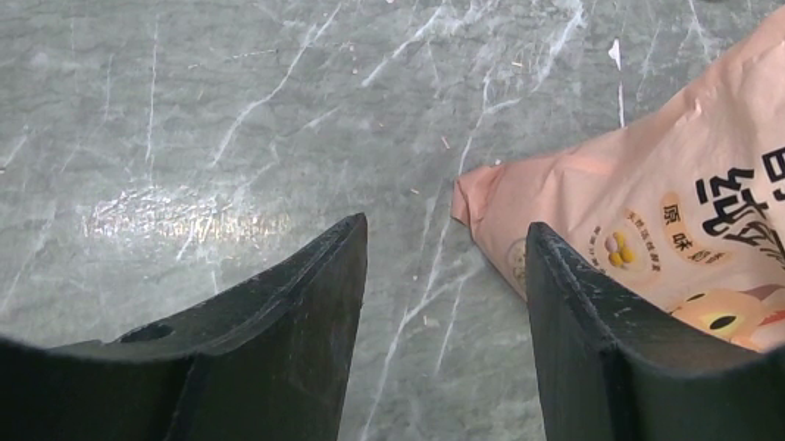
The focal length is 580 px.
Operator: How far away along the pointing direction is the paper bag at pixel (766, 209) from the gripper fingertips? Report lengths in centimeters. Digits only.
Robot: 4.0
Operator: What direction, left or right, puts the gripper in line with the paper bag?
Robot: right
